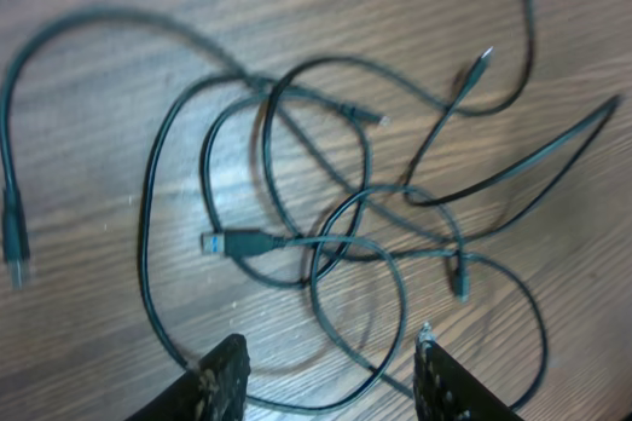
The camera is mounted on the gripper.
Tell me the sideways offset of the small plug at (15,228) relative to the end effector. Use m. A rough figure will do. 0.16 m to the left
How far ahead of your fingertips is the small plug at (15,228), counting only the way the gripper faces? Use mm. Around 103 mm
